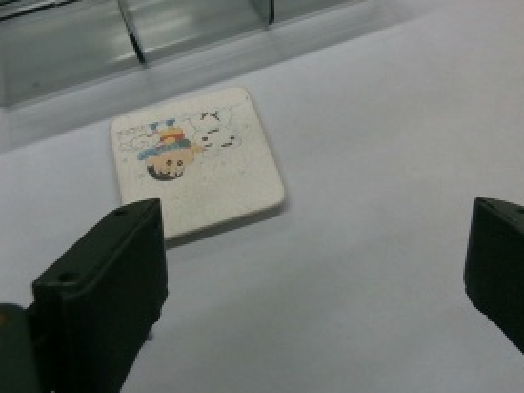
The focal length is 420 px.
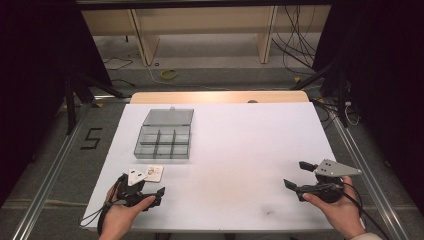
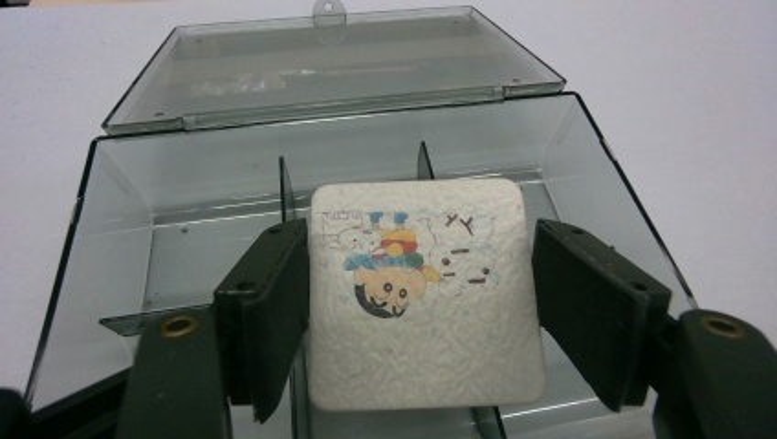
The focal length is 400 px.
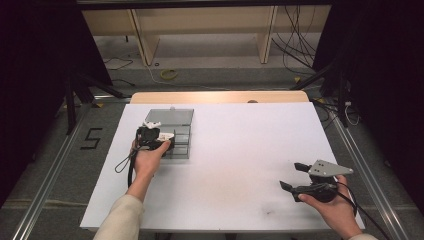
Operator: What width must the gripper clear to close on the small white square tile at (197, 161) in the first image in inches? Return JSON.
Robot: {"value_in": 2.3}
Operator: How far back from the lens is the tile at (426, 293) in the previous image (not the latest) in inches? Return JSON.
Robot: {"value_in": 3.5}
